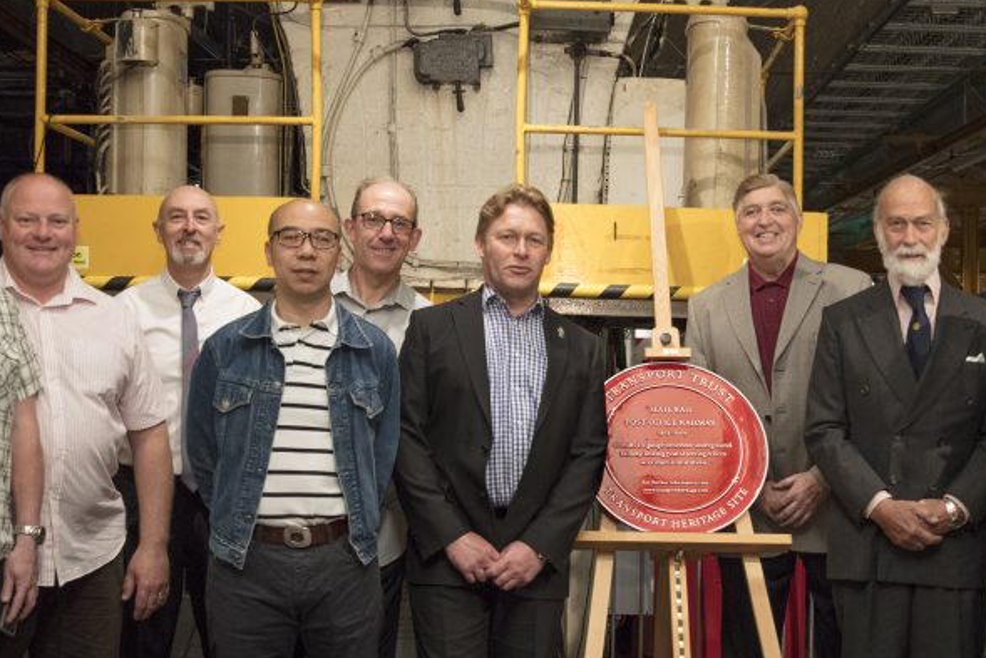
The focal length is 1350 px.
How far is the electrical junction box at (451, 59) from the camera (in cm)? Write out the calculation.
Opposite edges: (412, 59), (492, 59)
Real size ≈ 40.0 cm
Size in pixels = 492 - 412 = 80 px
Depth = focal length · real size / size in pixels = 1350 · 40.0 / 80 = 675.0 cm
